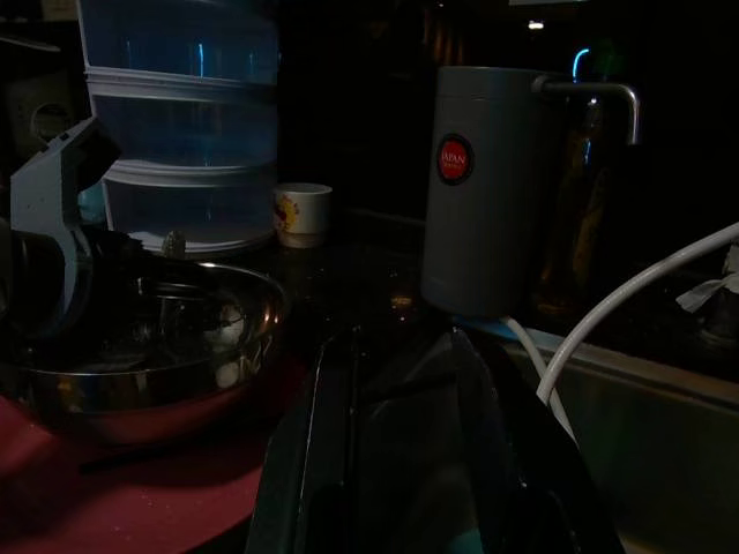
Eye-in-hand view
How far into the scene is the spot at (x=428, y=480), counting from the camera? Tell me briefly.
In camera coordinates, the spot at (x=428, y=480) has a depth of 47.3 centimetres.
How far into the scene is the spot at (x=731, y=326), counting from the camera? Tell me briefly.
In camera coordinates, the spot at (x=731, y=326) has a depth of 43.4 centimetres.
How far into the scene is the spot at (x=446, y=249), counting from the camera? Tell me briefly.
In camera coordinates, the spot at (x=446, y=249) has a depth of 47.0 centimetres.
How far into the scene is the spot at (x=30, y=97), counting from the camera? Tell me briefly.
In camera coordinates, the spot at (x=30, y=97) has a depth of 67.4 centimetres.
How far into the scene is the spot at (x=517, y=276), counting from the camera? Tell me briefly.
In camera coordinates, the spot at (x=517, y=276) has a depth of 47.4 centimetres.
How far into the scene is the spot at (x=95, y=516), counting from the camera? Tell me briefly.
In camera coordinates, the spot at (x=95, y=516) has a depth of 23.0 centimetres.
